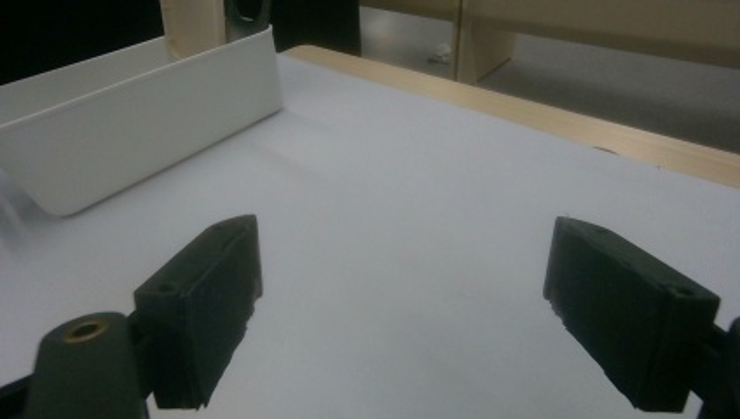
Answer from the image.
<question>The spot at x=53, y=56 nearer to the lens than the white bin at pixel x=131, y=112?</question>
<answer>No</answer>
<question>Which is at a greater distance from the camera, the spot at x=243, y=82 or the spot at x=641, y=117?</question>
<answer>spot at x=641, y=117</answer>
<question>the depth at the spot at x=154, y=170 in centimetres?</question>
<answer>37.6</answer>
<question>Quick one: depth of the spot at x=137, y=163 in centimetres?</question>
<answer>36.0</answer>
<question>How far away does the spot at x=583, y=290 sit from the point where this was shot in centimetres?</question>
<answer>8.4</answer>
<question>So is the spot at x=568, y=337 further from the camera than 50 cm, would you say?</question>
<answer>No</answer>
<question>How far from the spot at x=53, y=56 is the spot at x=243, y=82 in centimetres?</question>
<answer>68.1</answer>
